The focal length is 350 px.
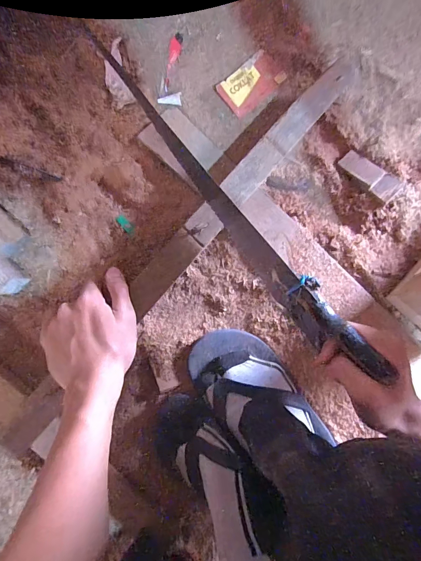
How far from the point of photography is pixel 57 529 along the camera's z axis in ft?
0.774

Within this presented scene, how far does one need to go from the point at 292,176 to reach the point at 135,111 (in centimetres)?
23.0

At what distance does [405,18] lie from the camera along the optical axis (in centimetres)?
47.9

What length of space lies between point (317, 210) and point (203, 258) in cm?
17.5

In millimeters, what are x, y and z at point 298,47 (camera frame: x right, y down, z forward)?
(121, -320, 474)

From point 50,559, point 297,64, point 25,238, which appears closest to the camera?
point 50,559

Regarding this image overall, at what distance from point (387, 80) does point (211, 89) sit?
0.812 feet

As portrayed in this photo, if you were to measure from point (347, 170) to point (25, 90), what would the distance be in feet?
1.423

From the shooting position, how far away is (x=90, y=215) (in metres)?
0.450

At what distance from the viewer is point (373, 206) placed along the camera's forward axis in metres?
0.473

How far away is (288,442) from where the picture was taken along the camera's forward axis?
39.6cm

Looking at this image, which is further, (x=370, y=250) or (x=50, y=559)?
(x=370, y=250)

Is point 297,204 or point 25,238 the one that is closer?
point 25,238

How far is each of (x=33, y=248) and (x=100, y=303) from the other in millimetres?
139

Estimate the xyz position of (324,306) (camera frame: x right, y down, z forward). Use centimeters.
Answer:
(10.6, 2.4, 32.2)

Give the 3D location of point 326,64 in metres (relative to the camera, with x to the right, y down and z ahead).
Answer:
(0.159, -0.296, 0.474)

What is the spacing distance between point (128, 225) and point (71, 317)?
0.158 m

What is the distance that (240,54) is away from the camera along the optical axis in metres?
0.463

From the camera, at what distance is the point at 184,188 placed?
0.468 meters

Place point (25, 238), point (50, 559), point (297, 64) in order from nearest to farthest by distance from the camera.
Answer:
point (50, 559), point (25, 238), point (297, 64)

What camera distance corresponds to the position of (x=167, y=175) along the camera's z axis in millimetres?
468

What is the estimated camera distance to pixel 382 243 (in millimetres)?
485
